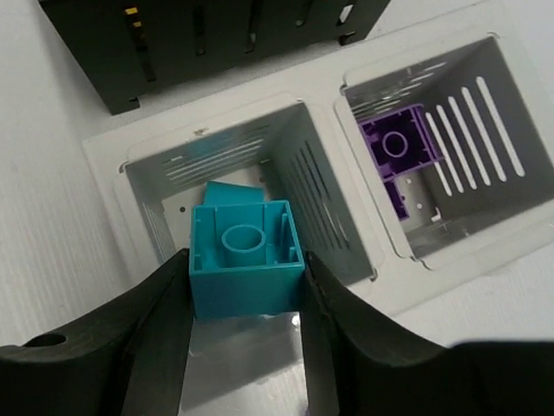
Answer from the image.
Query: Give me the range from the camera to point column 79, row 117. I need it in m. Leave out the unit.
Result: 0.292
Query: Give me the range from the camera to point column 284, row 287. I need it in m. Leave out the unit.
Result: 0.132
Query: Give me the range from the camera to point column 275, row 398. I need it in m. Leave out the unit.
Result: 0.287
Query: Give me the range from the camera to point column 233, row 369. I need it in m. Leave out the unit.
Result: 0.162
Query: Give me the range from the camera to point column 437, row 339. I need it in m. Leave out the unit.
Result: 0.308
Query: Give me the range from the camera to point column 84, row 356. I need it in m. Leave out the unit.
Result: 0.061
